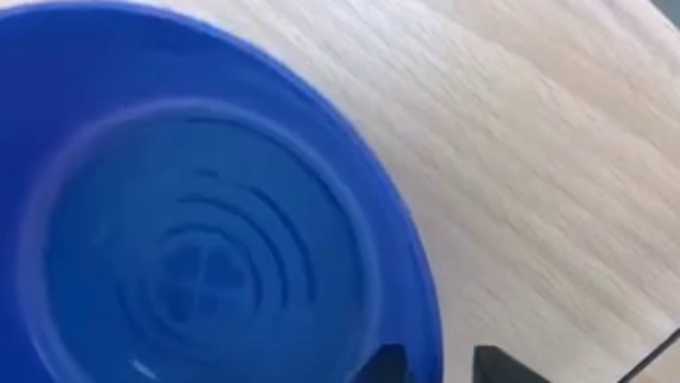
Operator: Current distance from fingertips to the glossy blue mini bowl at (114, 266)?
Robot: 3.1 inches
